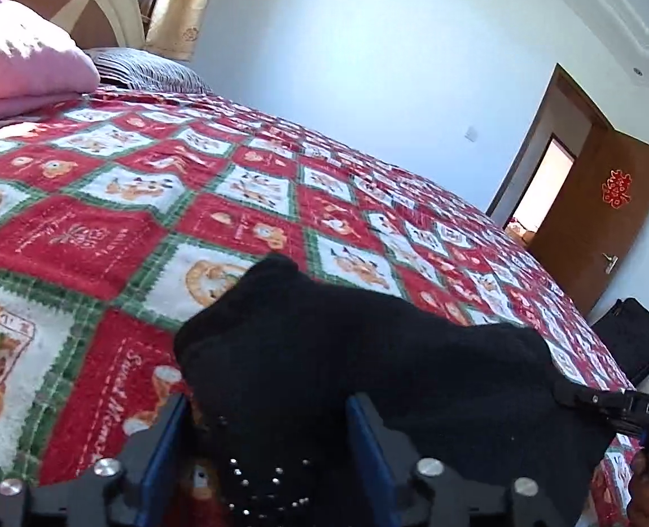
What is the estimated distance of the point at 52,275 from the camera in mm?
128

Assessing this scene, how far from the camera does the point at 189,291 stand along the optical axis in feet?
0.55

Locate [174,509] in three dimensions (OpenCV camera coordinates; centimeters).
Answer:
(-4.6, 7.8, 8.2)

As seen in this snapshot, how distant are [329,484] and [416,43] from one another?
258.5 centimetres

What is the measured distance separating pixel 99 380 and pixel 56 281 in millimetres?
60

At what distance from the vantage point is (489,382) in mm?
157

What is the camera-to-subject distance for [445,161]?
7.852ft

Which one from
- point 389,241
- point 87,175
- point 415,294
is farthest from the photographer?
point 389,241

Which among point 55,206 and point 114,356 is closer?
point 114,356

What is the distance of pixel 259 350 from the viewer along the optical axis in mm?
103

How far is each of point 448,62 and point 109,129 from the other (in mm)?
2423

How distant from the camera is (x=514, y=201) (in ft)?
13.80

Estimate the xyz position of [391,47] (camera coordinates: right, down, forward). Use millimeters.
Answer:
(515, -1481, 2009)

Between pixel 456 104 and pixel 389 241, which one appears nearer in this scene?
pixel 389 241

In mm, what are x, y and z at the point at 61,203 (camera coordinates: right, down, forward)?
(-171, -48, 180)

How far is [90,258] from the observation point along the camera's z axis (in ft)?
0.49

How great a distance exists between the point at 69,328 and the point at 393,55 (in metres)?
2.50

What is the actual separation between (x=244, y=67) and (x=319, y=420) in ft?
7.86

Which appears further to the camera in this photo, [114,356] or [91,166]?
[91,166]

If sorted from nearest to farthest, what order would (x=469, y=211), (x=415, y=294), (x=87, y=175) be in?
(x=87, y=175), (x=415, y=294), (x=469, y=211)

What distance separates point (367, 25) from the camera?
1.93 meters

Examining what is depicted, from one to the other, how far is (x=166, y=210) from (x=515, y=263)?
3.179 feet

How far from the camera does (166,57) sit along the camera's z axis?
1.35 m
